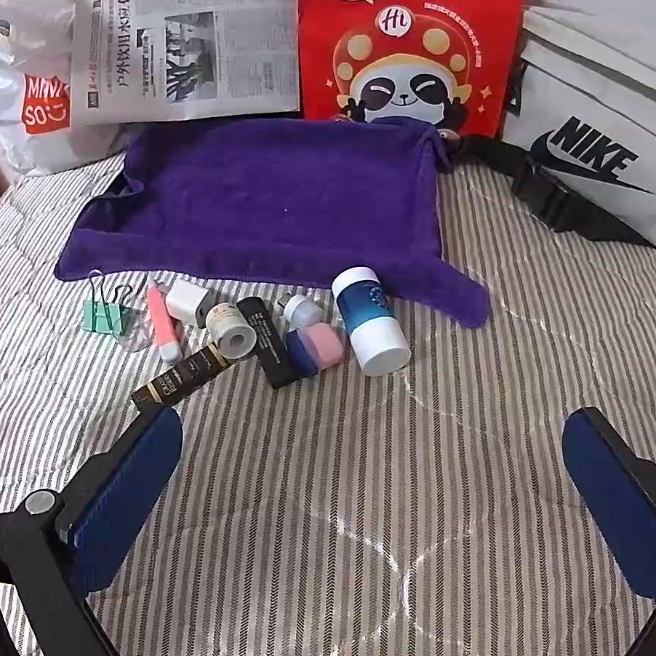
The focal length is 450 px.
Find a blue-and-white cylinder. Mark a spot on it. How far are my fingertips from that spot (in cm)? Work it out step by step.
Where the fingertips would meet: pixel (375, 401), depth: about 12.9 cm
Blue-and-white cylinder: pixel (369, 320), depth: about 30.2 cm
Ahead = object depth - fingertip depth = 30.2 - 12.9 = 17.3 cm
Right of the fingertips: about -0.3 cm
Down from the fingertips: about -0.8 cm
Total distance = sqrt(ahead^2 + right^2 + down^2) = sqrt(17.3^2 + (-0.3)^2 + (-0.8)^2) = 17.3 cm
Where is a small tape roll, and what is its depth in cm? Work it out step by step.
Pixel: (233, 332)
Edges: (212, 311), (247, 355)
Size in the image = sqrt((247 - 212)^2 + (355 - 311)^2) = 56 px
Physical size: about 4.1 cm
Depth = focal length * physical size / size in the image = 450 * 4.1 / 56 = 32.9 cm
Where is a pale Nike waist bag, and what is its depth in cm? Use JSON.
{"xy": [648, 142], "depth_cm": 35.2}
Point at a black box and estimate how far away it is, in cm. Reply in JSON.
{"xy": [271, 343], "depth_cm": 31.5}
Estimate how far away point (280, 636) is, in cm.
18.8
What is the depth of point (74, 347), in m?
0.316
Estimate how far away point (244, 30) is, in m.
0.416
